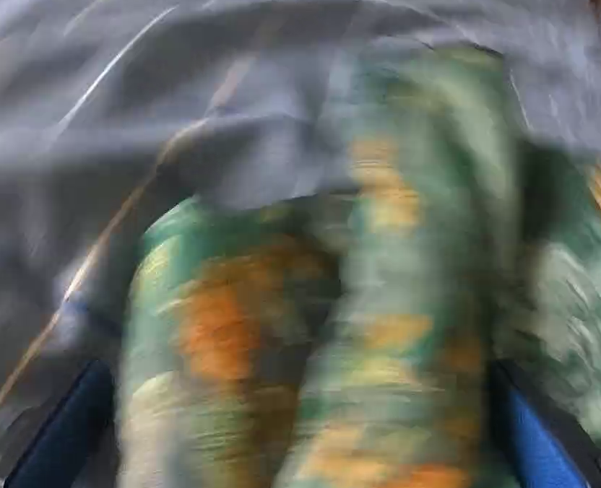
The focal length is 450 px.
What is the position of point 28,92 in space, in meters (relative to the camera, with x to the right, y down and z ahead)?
(-0.101, -0.056, 0.137)

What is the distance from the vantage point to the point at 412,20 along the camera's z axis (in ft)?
1.01

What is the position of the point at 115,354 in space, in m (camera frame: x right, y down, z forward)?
(-0.046, 0.028, 0.103)

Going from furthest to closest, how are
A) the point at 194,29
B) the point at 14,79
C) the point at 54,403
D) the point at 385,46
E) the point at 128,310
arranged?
the point at 385,46 → the point at 194,29 → the point at 14,79 → the point at 128,310 → the point at 54,403

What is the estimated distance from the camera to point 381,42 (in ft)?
0.86

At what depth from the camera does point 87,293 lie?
0.11 metres

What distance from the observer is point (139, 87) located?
0.16 meters

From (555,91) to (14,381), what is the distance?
460 millimetres

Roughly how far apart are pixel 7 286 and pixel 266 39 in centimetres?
17.4

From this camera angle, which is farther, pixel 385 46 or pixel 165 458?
pixel 385 46

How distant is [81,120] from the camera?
137 millimetres

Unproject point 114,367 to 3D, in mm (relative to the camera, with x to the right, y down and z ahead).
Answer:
(-46, 31, 101)

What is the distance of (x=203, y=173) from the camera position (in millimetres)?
145

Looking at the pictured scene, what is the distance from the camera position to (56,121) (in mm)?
132

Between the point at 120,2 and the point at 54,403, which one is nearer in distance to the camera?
the point at 54,403

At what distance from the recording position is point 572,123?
1.077 feet

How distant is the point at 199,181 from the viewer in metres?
0.14

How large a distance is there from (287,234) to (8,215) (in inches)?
3.20

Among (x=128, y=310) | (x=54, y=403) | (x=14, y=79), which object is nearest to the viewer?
(x=54, y=403)

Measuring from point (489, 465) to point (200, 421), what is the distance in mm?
67

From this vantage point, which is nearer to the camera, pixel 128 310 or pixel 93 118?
pixel 128 310

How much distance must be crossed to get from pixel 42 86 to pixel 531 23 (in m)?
0.67

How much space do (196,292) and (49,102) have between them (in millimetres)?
96
